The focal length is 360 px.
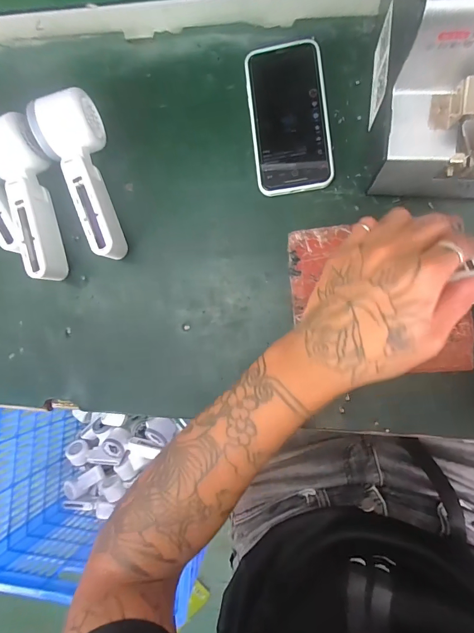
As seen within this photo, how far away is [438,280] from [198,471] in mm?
210

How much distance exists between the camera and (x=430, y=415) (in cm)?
48.7

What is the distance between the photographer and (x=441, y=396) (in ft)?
1.566

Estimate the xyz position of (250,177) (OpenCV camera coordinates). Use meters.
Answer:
(0.014, -0.140, 0.366)

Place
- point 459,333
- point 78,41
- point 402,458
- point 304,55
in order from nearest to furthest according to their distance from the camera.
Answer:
1. point 459,333
2. point 304,55
3. point 78,41
4. point 402,458

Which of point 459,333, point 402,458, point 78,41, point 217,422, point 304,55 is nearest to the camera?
point 217,422

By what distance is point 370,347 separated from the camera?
23.3 cm

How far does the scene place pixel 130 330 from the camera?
388 millimetres

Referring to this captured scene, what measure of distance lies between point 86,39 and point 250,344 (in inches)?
14.85

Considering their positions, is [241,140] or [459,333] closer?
[459,333]

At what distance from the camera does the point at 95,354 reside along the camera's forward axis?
1.274ft

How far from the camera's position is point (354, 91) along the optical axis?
1.181ft

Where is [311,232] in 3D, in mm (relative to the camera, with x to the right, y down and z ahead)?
(66, -74, 322)

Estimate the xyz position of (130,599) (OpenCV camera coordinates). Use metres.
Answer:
(-0.074, 0.196, 0.252)

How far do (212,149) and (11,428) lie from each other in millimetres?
800

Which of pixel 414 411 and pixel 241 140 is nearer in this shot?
pixel 241 140

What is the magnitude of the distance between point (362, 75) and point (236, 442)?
36.2 centimetres

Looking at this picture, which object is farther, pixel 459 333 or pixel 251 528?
pixel 251 528

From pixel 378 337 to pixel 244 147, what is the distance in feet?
0.800

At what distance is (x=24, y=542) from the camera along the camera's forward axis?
892 mm

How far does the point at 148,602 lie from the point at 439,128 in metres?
0.402

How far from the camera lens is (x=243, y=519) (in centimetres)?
49.6

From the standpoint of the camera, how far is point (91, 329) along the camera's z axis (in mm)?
390
